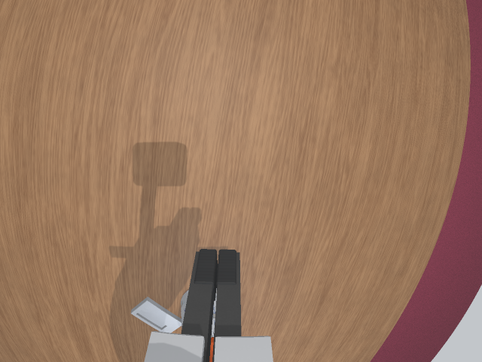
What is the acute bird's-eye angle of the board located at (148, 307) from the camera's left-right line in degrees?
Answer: 50°
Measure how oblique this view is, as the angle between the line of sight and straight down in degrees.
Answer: 19°
